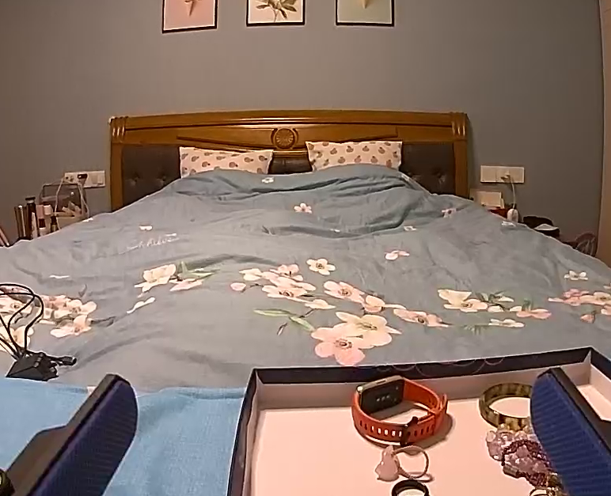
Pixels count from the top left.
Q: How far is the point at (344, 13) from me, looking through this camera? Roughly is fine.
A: The point at (344, 13) sits about 2.3 metres away.
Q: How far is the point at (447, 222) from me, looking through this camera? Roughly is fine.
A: The point at (447, 222) sits about 1.7 metres away.
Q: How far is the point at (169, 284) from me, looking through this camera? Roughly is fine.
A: The point at (169, 284) sits about 0.8 metres away.
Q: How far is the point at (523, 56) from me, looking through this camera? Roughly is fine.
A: The point at (523, 56) sits about 2.3 metres away.
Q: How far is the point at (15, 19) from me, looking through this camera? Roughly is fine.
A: The point at (15, 19) sits about 2.3 metres away.
